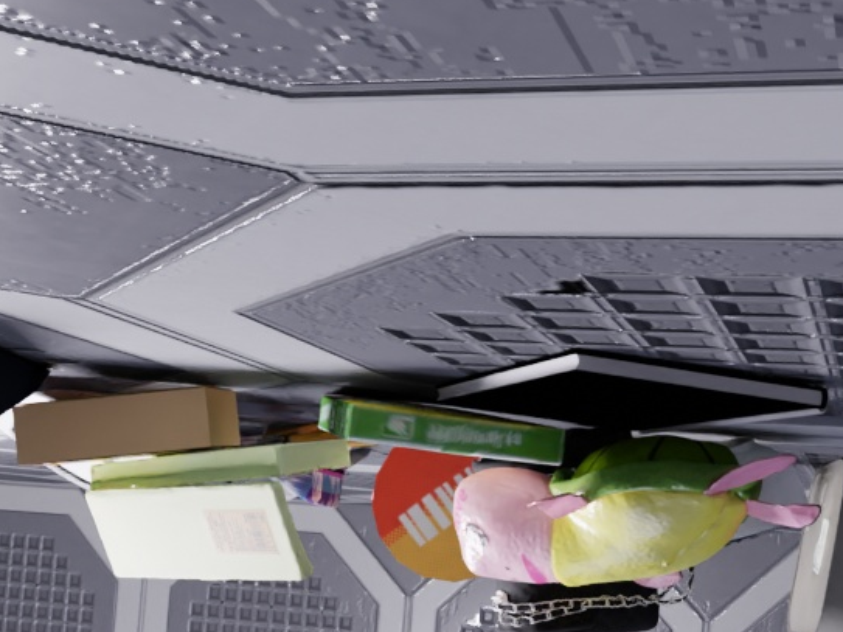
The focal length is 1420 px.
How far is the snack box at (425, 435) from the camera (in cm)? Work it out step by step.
Edge pixels: (319, 414), (564, 446)
True size ~ 16.0 cm
Size in pixels = sqrt((564 - 319)**2 + (446 - 414)**2) = 247 px
Distance from the camera = focal length * true size / size in pixels = 1420 * 16.0 / 247 = 92.0 cm
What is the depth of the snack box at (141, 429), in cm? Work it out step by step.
Edge pixels: (14, 435), (238, 415)
True size ~ 15.0 cm
Size in pixels = sqrt((238 - 14)**2 + (435 - 415)**2) = 225 px
Distance from the camera = focal length * true size / size in pixels = 1420 * 15.0 / 225 = 94.7 cm
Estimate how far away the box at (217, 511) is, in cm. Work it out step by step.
Edge pixels: (88, 486), (347, 468)
True size ~ 17.1 cm
Size in pixels = sqrt((347 - 88)**2 + (486 - 468)**2) = 260 px
Distance from the camera = focal length * true size / size in pixels = 1420 * 17.1 / 260 = 93.4 cm
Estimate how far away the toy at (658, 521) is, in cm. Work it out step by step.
Edge pixels: (471, 572), (816, 504)
True size ~ 22.4 cm
Size in pixels = sqrt((816 - 471)**2 + (572 - 504)**2) = 352 px
Distance from the camera = focal length * true size / size in pixels = 1420 * 22.4 / 352 = 90.4 cm
